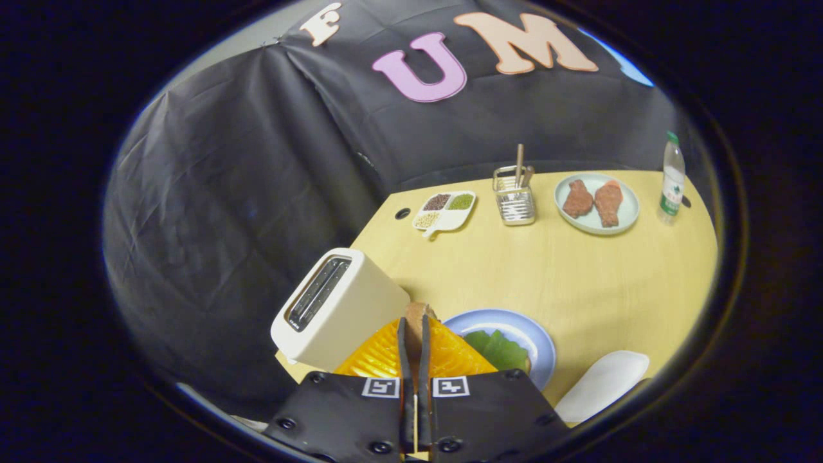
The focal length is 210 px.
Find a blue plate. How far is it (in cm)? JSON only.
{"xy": [521, 330], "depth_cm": 24.7}
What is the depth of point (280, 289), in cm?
59.7
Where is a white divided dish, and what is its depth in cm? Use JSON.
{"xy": [450, 220], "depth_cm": 51.3}
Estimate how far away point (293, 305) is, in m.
0.269
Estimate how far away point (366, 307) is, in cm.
29.1
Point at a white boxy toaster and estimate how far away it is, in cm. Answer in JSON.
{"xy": [347, 299], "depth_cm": 26.3}
